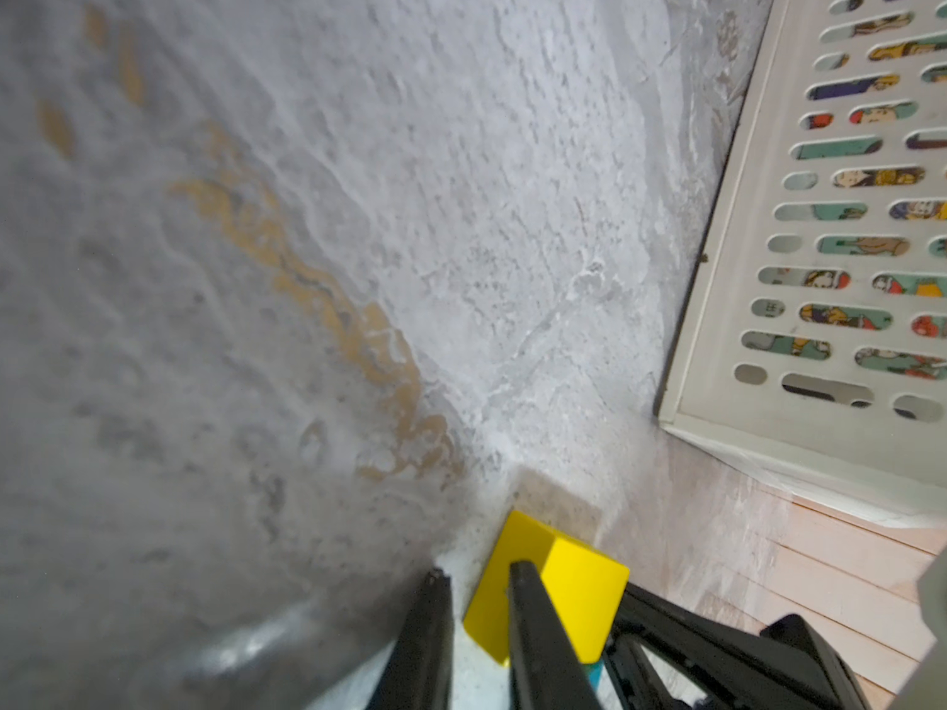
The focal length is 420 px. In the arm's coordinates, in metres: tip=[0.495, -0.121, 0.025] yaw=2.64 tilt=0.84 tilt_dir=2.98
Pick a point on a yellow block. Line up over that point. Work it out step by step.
Yellow block: pixel (586, 577)
Spot straight below the gripper: (456, 561)
Error right in the image ≈ 0.034 m
Error up in the image ≈ -0.017 m
Image right, in the arm's axes = (cos(yaw), sin(yaw)) = (cos(2.64), sin(2.64)) = (-0.877, 0.481)
Image up, in the arm's axes = (-sin(yaw), cos(yaw)) = (-0.481, -0.877)
Move = error right × image right + error up × image up = 0.034 × (-0.877, 0.481) + (-0.017) × (-0.481, -0.877) = (-0.022, 0.031) m
New position = tip + move = (0.495, -0.121) + (-0.022, 0.031) = (0.473, -0.090) m
Distance to move = √((-0.022)² + 0.031²) = 0.038 m
Lined up before moving (within 0.02 m)? 0.038 ≥ 0.02, so no
